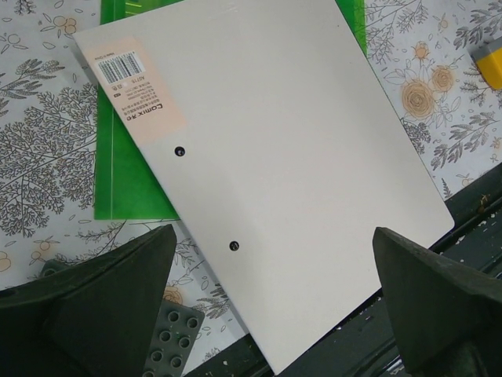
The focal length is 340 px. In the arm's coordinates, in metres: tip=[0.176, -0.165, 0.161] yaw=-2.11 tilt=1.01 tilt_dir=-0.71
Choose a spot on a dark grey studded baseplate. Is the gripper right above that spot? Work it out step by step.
Dark grey studded baseplate: at (177, 320)
Where the gripper would land: (232, 232)
Gap right in the picture ≈ -0.041 m
Gap up in the picture ≈ -0.069 m
Picture right, in the arm's axes = (cos(yaw), sin(yaw)) = (cos(-2.11), sin(-2.11)) = (-0.513, -0.858)
Picture up, in the arm's axes = (-sin(yaw), cos(yaw)) = (0.858, -0.513)
Move = gap right · picture right + gap up · picture up = -0.041 · (-0.513, -0.858) + (-0.069) · (0.858, -0.513) = (-0.038, 0.071) m
New position = tip + move = (0.176, -0.165) + (-0.038, 0.071) = (0.138, -0.094) m
Length of the move = √((-0.038)² + 0.071²) = 0.081 m
Lined up (within 0.02 m)? 0.081 ≥ 0.02, so no
